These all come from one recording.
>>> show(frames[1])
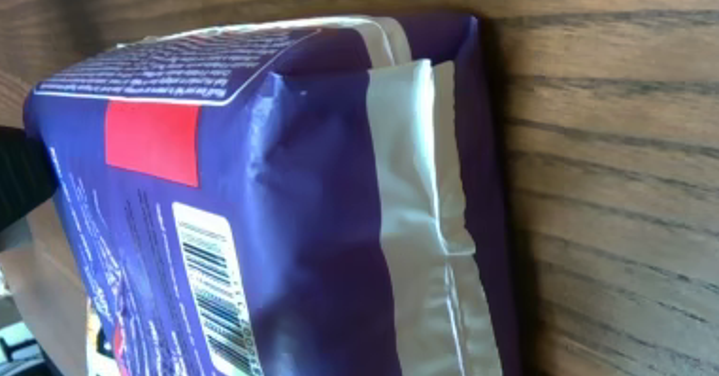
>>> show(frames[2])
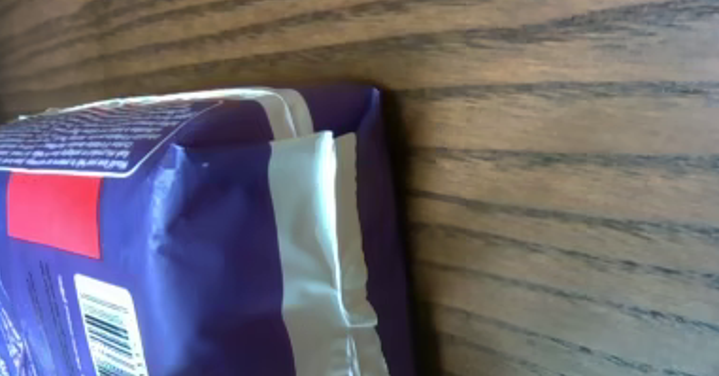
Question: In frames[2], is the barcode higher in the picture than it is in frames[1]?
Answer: no

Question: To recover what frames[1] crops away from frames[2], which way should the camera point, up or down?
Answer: up

